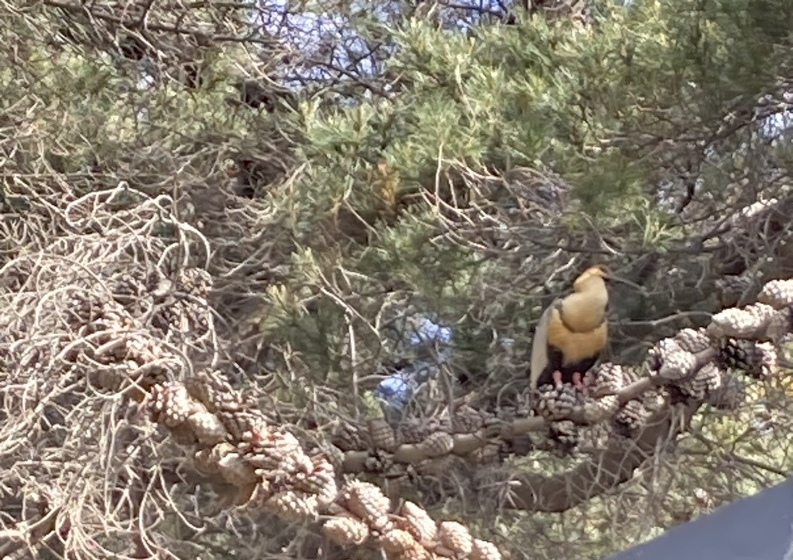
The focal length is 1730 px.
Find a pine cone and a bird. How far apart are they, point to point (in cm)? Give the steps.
Pine cone: pixel (740, 321), depth ≈ 368.7 cm
Bird: pixel (573, 333), depth ≈ 472.7 cm
Gap across the image ≈ 25.6 cm
Depth gap = 472.7 − 368.7 = 104.0 cm
Distance = √(gap across the image² + depth gap²) = √(25.6² + 104.0²) = 107.1 cm
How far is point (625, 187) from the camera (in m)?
4.603
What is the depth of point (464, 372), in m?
5.400
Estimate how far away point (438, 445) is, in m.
4.512
